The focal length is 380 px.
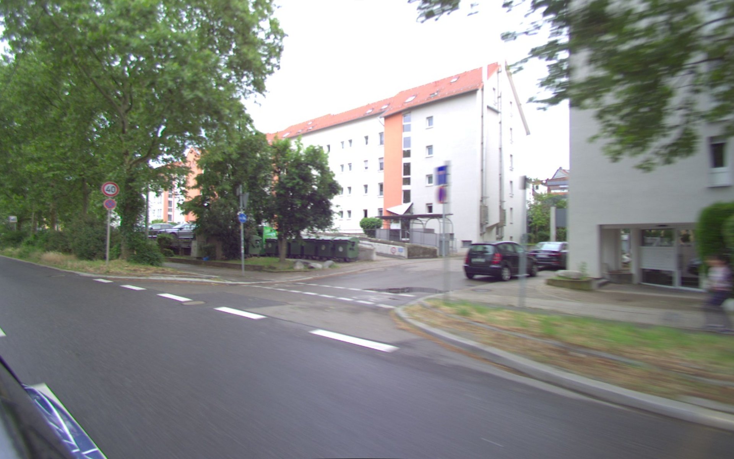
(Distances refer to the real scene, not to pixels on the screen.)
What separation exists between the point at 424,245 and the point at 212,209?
15348 millimetres

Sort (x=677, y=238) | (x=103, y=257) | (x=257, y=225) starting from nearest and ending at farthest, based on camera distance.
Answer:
1. (x=677, y=238)
2. (x=103, y=257)
3. (x=257, y=225)

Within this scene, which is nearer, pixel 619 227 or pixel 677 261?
pixel 677 261

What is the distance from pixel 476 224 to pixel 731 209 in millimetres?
23217

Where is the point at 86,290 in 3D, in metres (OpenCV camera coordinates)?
(-7.86, 1.74, 10.91)

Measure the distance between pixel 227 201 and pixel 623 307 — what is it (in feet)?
66.7

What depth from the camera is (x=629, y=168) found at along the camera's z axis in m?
13.1

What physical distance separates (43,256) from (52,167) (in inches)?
229

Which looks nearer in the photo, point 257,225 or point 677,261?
point 677,261

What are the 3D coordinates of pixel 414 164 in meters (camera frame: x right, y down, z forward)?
(5.12, -5.96, 36.77)

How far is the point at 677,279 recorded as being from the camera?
1705 cm

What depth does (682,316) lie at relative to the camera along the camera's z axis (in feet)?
26.6

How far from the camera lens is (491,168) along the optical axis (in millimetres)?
33722

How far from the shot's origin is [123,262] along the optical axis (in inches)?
658

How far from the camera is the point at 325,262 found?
23301 millimetres

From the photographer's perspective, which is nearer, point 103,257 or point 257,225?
point 103,257

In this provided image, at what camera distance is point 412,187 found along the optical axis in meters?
36.8

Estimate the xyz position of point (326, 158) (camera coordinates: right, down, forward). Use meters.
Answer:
(-1.59, -3.09, 17.48)

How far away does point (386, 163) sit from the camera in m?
38.0

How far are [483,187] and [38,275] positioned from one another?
2994cm

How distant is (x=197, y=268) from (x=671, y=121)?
2181 cm

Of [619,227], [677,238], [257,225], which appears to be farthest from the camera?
[257,225]

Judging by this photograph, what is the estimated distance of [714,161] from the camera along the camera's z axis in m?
11.9
